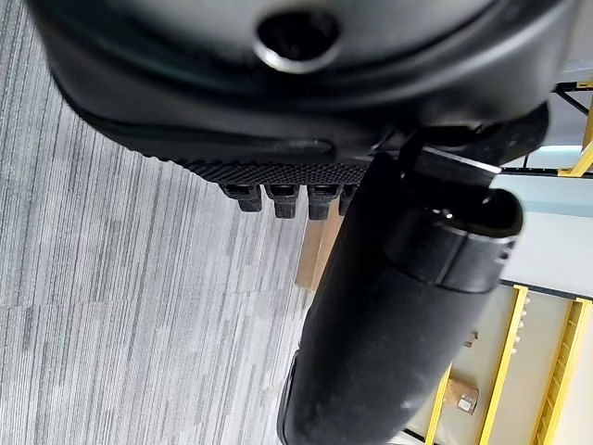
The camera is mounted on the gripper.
Query: How far away from the viewer does point <244, 401> sit (inches)?
Result: 48.9
Query: Tell me if point <186, 55> is beyond 1 inch from the camera. Return a boolean.
Result: True
Query: From where this photo was taken, how far away is point <84, 250> (inches)?
Result: 23.6
Query: camera to point <174, 222> distance pls
[inches]
Result: 29.9
